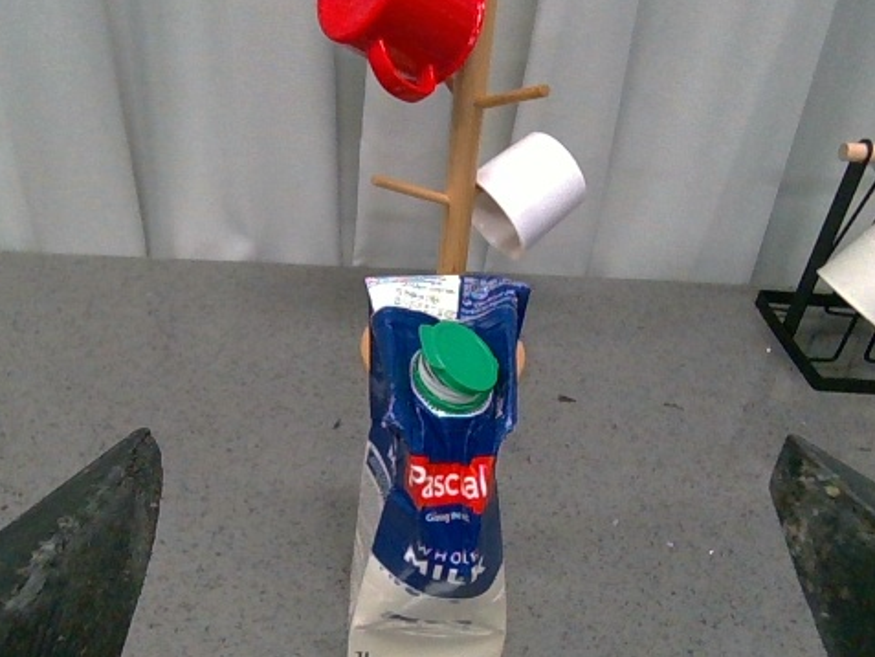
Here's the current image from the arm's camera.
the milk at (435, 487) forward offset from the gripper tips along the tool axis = 0.117 metres
